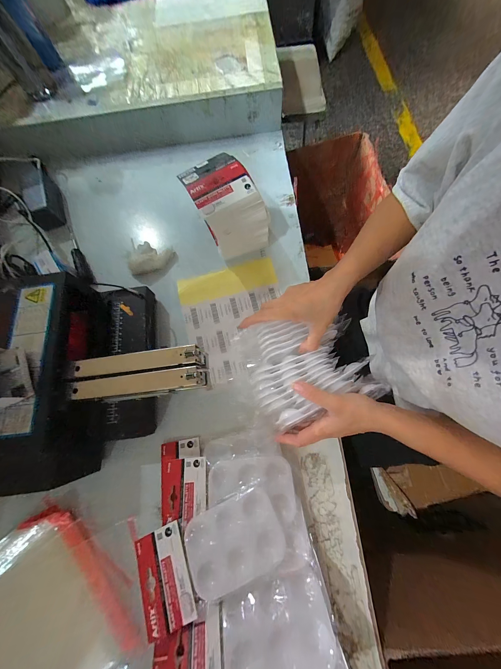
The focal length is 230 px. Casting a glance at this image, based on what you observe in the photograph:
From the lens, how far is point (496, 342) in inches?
7.56

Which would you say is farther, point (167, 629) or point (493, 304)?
point (167, 629)

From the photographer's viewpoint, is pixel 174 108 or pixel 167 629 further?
pixel 174 108

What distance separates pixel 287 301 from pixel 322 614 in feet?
1.255

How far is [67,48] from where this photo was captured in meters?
0.592

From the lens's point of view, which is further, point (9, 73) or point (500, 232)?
point (9, 73)

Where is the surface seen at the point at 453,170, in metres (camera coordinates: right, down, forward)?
(0.202, -0.163, 0.223)

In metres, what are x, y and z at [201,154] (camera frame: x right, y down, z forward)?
(-0.126, -0.465, 0.588)

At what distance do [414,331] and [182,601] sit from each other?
42.5cm

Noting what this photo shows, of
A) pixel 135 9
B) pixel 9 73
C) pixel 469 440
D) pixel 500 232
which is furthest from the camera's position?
pixel 135 9

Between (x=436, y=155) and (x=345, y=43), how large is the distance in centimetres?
235.1

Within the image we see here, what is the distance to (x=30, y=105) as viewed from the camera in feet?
1.796

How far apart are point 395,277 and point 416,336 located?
7.4 centimetres

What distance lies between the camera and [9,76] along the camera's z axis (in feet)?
1.681

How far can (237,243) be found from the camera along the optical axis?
440 mm

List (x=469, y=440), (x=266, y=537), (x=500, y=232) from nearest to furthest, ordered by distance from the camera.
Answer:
1. (x=500, y=232)
2. (x=469, y=440)
3. (x=266, y=537)

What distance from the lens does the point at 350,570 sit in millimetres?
317

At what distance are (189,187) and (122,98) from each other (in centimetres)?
40.4

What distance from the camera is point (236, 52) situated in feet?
1.822

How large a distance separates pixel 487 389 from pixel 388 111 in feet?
6.849

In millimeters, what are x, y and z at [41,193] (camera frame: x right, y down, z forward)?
(-460, -311, 505)

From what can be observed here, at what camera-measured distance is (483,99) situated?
0.187 metres

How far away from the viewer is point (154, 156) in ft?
1.866
